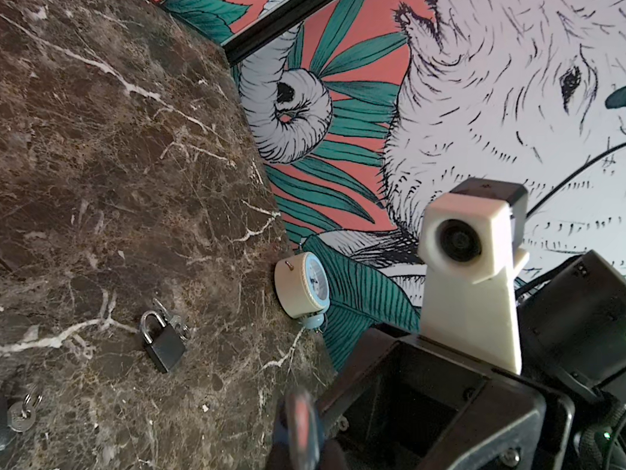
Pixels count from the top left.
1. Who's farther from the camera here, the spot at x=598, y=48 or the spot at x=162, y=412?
The spot at x=598, y=48.
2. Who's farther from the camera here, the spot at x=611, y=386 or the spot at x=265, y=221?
The spot at x=265, y=221.
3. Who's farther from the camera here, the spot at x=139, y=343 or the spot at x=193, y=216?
The spot at x=193, y=216.
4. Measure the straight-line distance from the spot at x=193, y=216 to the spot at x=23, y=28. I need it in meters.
~0.224 metres.
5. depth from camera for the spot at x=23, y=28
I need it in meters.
~0.341 metres.
